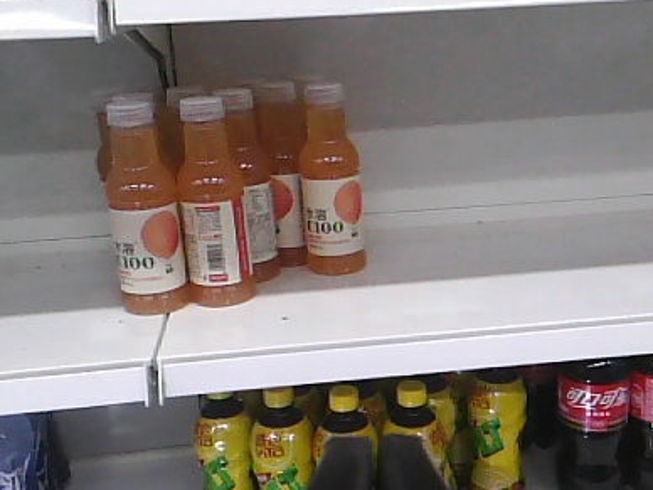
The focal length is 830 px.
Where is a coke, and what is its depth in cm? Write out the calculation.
Location: (591, 386)
Edges: (563, 432), (620, 433)
Span in the image = sqrt((620 - 563)**2 + (433 - 432)**2) = 57 px
True span ~ 6.3 cm
Depth = focal length * true span / span in the image = 830 * 6.3 / 57 = 91.7 cm
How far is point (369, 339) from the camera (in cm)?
73.1
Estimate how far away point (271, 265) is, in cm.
88.9
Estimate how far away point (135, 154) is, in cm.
76.4
